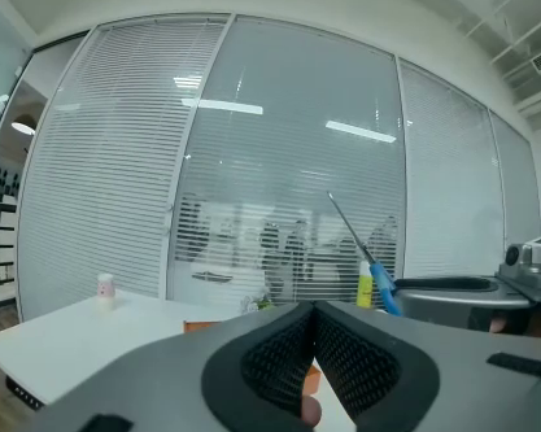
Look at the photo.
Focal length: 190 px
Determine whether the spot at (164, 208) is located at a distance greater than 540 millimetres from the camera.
yes
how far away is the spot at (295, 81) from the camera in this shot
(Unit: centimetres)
87 centimetres
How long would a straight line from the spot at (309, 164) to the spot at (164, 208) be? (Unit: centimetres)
64 centimetres
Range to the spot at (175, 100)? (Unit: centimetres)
82 centimetres
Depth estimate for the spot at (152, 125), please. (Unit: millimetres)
810 millimetres
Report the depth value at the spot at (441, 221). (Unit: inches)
33 inches
